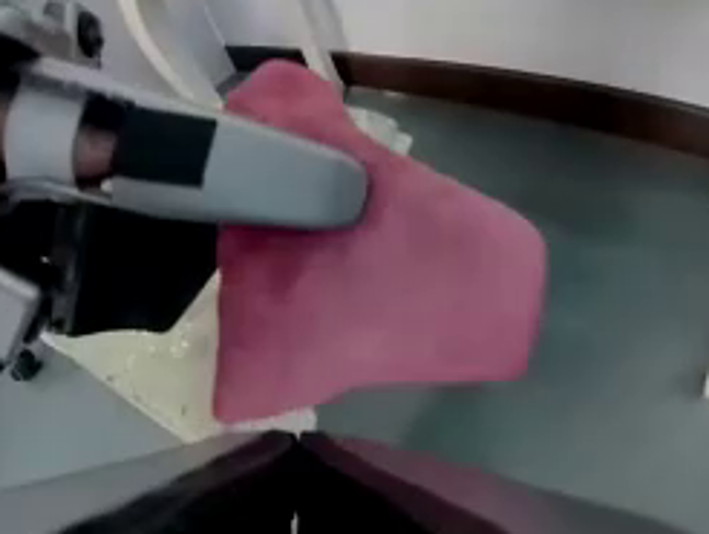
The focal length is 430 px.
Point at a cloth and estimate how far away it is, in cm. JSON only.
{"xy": [433, 290], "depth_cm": 13.4}
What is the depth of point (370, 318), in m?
0.136
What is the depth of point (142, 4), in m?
0.670
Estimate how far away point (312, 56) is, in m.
1.023
